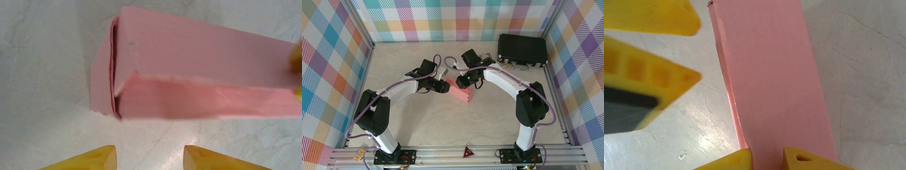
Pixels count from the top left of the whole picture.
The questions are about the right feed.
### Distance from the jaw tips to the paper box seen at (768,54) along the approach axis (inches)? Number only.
0.8

